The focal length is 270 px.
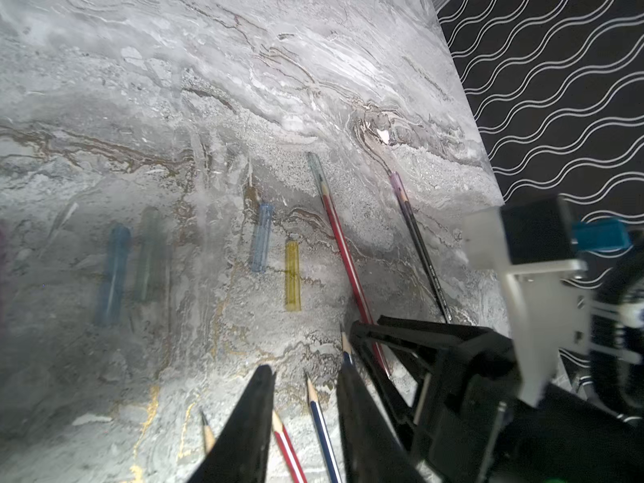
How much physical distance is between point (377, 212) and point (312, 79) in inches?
5.55

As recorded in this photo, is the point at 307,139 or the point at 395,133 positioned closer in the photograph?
the point at 307,139

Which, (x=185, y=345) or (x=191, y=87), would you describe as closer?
(x=185, y=345)

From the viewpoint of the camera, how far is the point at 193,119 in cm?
18.1

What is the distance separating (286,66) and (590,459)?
30.9 cm

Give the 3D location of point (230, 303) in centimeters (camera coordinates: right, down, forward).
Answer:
(-5.8, 3.6, 16.9)

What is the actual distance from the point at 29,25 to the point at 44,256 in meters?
0.123

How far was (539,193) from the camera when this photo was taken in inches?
19.34

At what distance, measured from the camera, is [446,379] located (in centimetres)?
15.6

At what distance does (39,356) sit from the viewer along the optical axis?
11.4 cm

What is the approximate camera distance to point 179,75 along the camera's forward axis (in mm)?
181

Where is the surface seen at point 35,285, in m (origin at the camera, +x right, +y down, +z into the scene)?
(-0.132, 0.019, 0.118)

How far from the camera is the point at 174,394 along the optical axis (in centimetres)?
14.2

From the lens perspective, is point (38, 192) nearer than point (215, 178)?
Yes

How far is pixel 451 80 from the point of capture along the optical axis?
0.485 metres

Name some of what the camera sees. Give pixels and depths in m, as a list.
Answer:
- blue pencil (320,418): 0.184 m

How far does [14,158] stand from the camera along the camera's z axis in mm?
121

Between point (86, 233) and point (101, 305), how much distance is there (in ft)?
0.118
